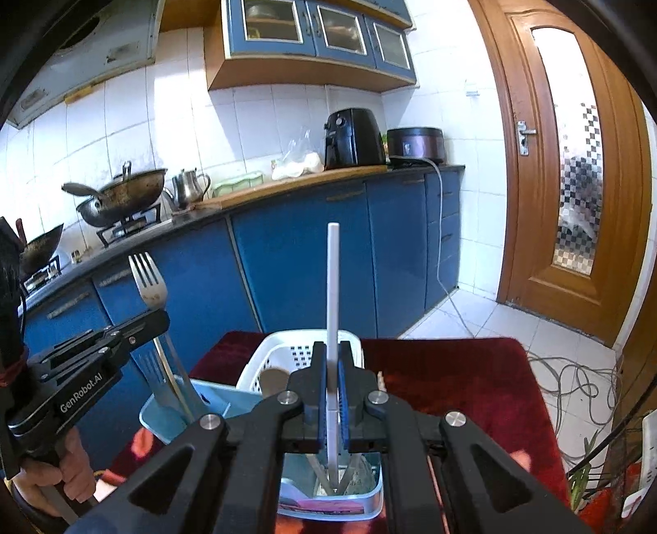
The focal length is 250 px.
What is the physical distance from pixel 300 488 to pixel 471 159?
4.857 feet

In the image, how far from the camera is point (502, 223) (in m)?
1.09

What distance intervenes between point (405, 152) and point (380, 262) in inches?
24.77

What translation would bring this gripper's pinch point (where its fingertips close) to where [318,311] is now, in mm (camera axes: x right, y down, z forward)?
(-37, 52, 692)

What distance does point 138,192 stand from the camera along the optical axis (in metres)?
0.51

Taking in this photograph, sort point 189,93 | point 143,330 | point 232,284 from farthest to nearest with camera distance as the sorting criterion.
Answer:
point 189,93 → point 232,284 → point 143,330

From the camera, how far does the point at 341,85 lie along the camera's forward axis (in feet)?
3.56

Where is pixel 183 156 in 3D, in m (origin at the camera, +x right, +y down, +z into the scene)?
(-0.597, -0.527, 0.811)

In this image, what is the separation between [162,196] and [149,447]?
3.028 feet

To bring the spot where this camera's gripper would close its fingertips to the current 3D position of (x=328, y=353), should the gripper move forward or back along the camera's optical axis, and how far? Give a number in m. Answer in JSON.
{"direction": "back", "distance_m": 0.021}

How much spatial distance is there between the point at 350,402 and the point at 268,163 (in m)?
1.18

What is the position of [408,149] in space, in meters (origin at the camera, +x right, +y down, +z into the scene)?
(0.397, -0.673, 1.081)

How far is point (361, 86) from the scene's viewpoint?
3.715ft

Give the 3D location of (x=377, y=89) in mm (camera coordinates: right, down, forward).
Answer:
(303, -1222, 1208)

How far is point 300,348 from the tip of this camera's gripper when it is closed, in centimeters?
20.3

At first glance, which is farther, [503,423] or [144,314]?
[503,423]

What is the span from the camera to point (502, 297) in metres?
1.24

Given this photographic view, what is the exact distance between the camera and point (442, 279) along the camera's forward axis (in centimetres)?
132.6

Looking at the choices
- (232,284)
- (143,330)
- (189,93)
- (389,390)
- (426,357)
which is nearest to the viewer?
(143,330)

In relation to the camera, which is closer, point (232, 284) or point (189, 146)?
point (232, 284)

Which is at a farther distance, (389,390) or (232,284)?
(232,284)

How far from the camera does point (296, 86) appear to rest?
977 millimetres

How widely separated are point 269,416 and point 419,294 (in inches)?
47.98

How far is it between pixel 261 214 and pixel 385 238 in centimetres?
49.4

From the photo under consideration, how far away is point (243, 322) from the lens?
26.18 inches

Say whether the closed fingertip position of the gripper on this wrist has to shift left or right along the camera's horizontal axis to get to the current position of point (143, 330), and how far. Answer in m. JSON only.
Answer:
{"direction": "left", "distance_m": 0.127}

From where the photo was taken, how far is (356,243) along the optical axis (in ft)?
2.75
